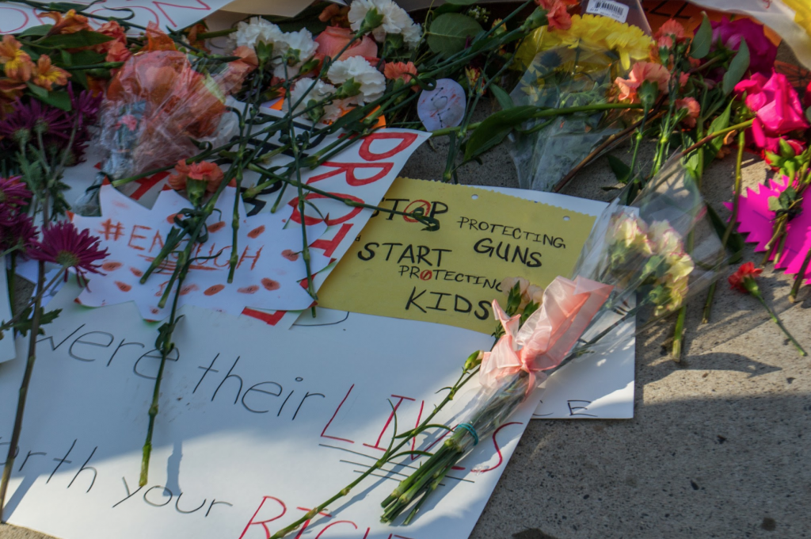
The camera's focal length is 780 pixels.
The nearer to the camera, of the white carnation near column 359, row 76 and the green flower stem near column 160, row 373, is the green flower stem.
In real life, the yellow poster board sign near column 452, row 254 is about 11 inches long.
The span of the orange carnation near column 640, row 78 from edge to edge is 2 inches.
